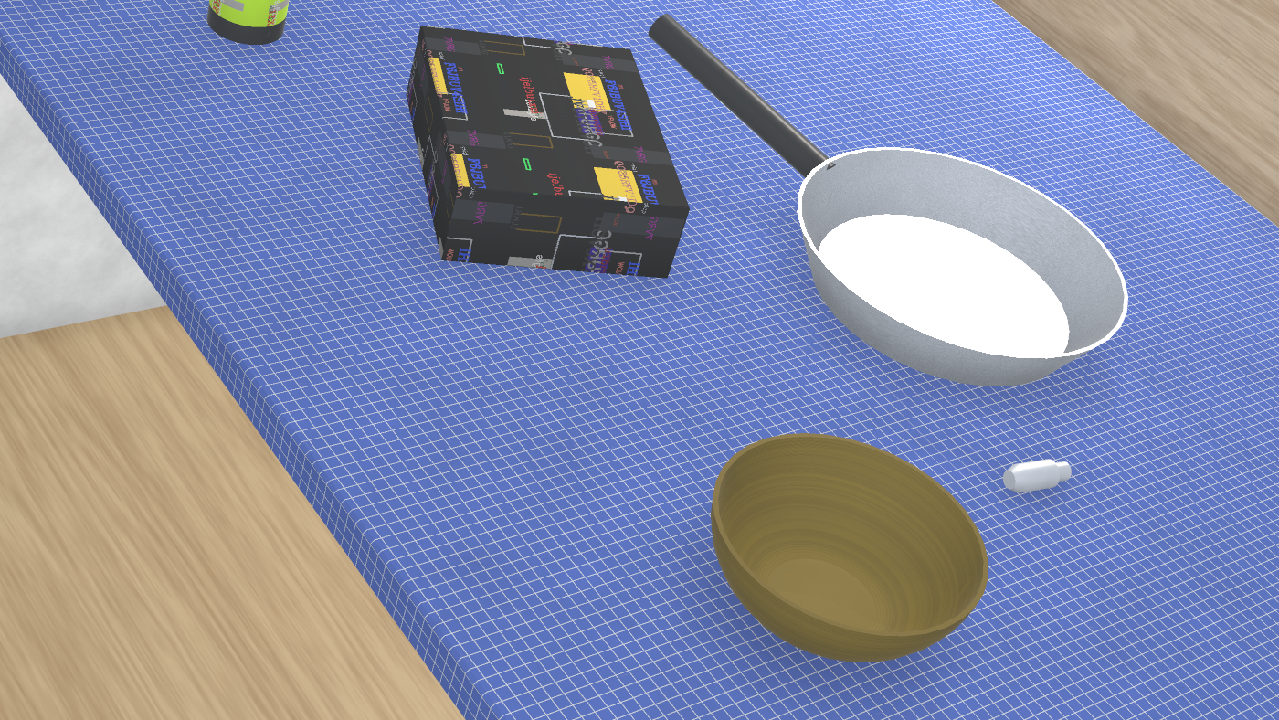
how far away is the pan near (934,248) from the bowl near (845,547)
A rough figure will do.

around 0.4 metres

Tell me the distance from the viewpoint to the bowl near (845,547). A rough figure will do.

around 1.2 metres

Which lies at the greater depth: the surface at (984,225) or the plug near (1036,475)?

the surface at (984,225)

